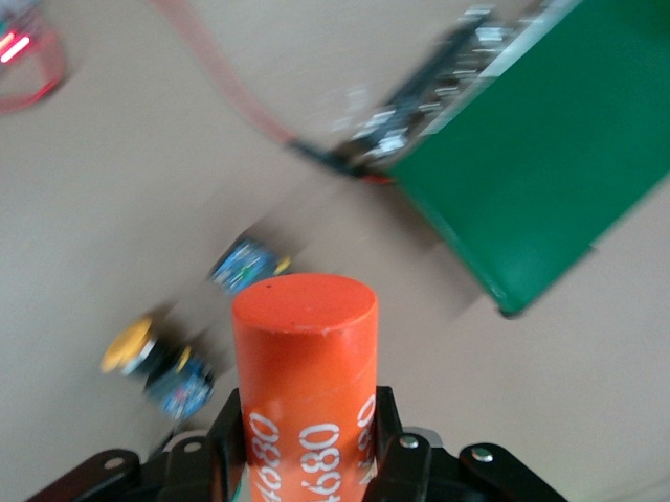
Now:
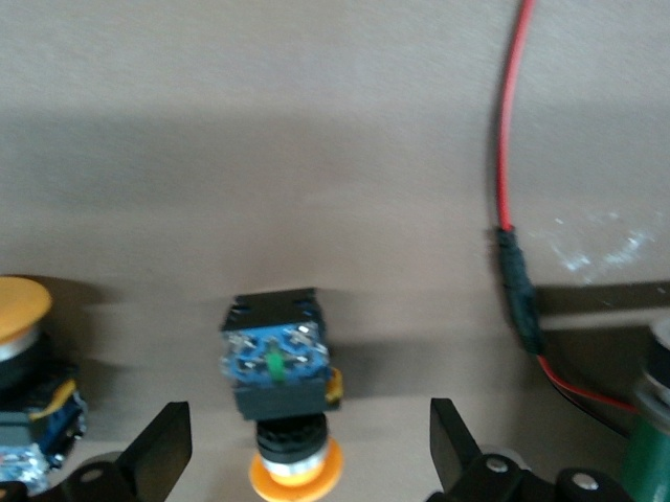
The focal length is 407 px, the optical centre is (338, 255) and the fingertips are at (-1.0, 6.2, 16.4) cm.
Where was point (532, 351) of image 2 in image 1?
[358, 179]
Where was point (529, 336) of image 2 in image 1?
[349, 174]
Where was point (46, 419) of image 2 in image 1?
[188, 369]
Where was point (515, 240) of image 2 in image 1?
[303, 139]
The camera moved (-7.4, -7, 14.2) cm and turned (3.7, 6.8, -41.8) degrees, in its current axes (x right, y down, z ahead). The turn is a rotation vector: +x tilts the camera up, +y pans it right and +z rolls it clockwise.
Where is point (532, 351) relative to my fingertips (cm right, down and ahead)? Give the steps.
In image 1: (358, 179)
Lens distortion: small
Corrected for the turn = (358, 179) rotated by (-3.7, -6.8, 41.8) degrees = (350, 219)
Shift in x = 350 - 532 = -182 px
Pixels from centre = 350 - 338 = 12 px
Depth = (focal length · move right - pixels from centre · move ahead) / shift = (407 · (-7.4) - 12 · 14.2) / (-182) = (-3011.8 - 170.4) / (-182) = -3182.2 / (-182) = 17.5 cm
Right of the camera = (x - centre x) · depth / focal length = (532 - 338) · 17.5 / 407 = 8.3 cm
Down from the camera = (y - centre y) · depth / focal length = (351 - 255) · 17.5 / 407 = 4.1 cm
From the fingertips = (right, down, depth) - fingertips = (8.3, 4.1, 17.5) - (-1.0, 6.2, 16.4) = (9.3, -2.1, 1.1) cm
Between the fingers? no
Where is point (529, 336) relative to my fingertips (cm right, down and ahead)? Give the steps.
In image 1: (349, 174)
Lens distortion: small
Corrected for the turn = (349, 174) rotated by (-3.7, -6.8, 41.8) degrees = (346, 210)
Shift in x = 346 - 529 = -183 px
Pixels from centre = 346 - 338 = 8 px
Depth = (focal length · move right - pixels from centre · move ahead) / shift = (407 · (-7.4) - 8 · 14.2) / (-183) = (-3011.8 - 113.6) / (-183) = -3125.4 / (-183) = 17.1 cm
Right of the camera = (x - centre x) · depth / focal length = (529 - 338) · 17.1 / 407 = 8.0 cm
Down from the camera = (y - centre y) · depth / focal length = (336 - 255) · 17.1 / 407 = 3.4 cm
From the fingertips = (right, down, depth) - fingertips = (8.0, 3.4, 17.1) - (-1.0, 6.2, 16.4) = (9.0, -2.8, 0.7) cm
Between the fingers? no
